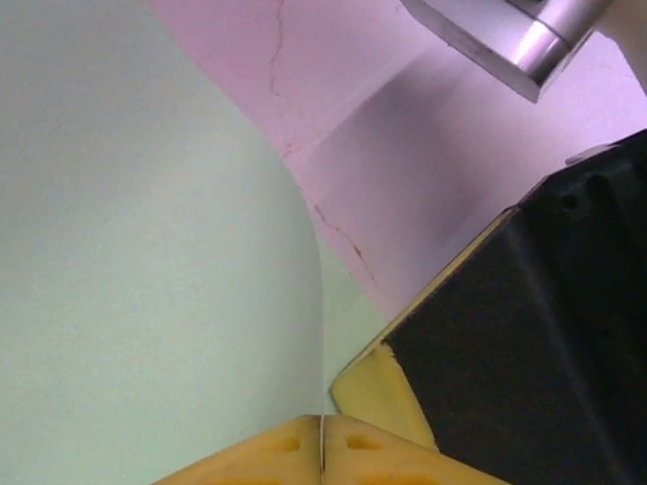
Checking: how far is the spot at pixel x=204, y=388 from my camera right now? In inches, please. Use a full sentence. The spot at pixel x=204, y=388 appears at a camera distance of 5.0 in.
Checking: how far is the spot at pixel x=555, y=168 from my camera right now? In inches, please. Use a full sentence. The spot at pixel x=555, y=168 appears at a camera distance of 7.9 in.
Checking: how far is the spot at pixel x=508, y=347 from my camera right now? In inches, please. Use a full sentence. The spot at pixel x=508, y=347 appears at a camera distance of 4.0 in.
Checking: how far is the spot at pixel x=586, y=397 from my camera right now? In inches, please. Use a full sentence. The spot at pixel x=586, y=397 appears at a camera distance of 3.8 in.
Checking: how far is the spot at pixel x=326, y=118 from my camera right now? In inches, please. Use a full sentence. The spot at pixel x=326, y=118 appears at a camera distance of 6.1 in.
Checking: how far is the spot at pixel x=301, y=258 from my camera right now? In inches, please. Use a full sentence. The spot at pixel x=301, y=258 appears at a camera distance of 5.7 in.
